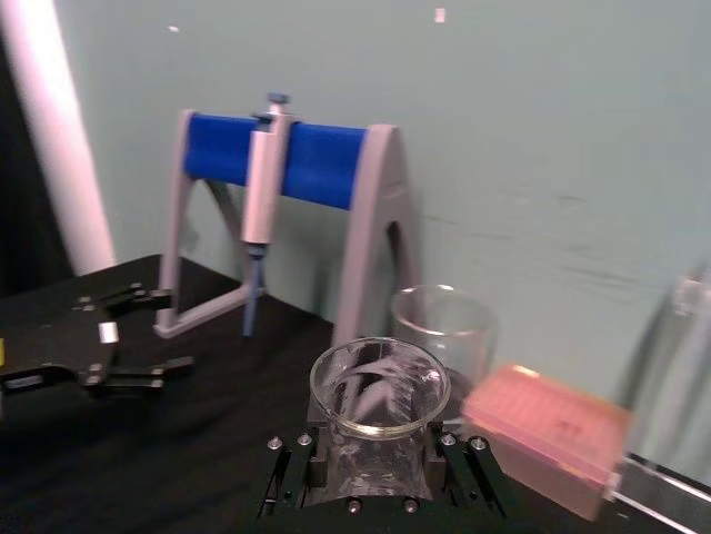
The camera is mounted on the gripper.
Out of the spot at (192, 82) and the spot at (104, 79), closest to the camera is the spot at (192, 82).
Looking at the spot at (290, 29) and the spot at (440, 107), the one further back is the spot at (290, 29).
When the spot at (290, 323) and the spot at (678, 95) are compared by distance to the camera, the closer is the spot at (678, 95).
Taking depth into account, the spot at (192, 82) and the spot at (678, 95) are 58 cm apart.
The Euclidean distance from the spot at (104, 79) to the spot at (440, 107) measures 69 cm.
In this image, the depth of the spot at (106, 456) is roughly 38 cm.
